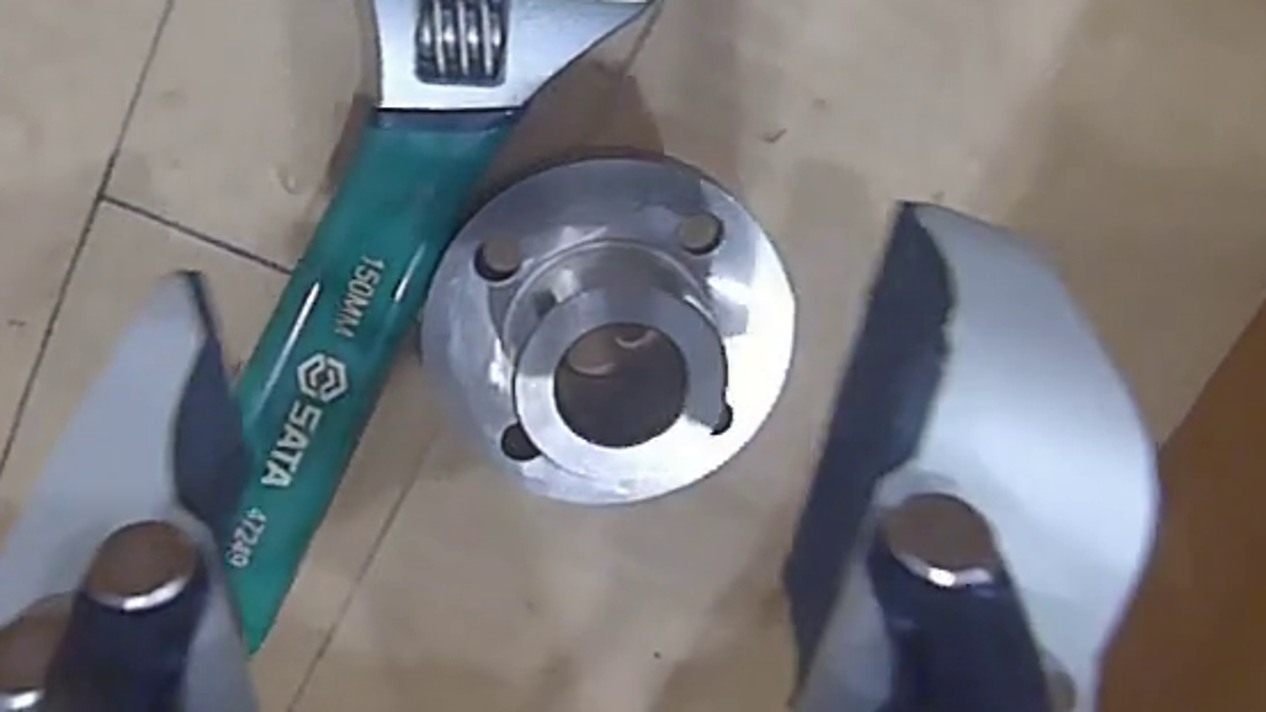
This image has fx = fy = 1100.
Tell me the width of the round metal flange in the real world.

about 2.0 inches

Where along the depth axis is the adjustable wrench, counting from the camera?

about 6.1 inches

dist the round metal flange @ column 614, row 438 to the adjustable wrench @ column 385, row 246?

about 1.7 inches

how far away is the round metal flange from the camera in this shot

about 6.2 inches

